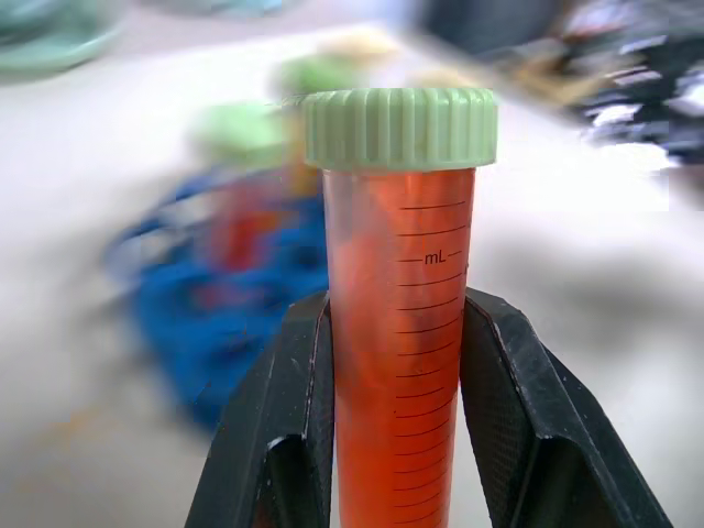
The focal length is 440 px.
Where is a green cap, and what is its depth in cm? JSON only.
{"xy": [392, 129], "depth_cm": 6.5}
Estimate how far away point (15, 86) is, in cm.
33.0
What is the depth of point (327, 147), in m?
0.070
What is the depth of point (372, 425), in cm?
8.6
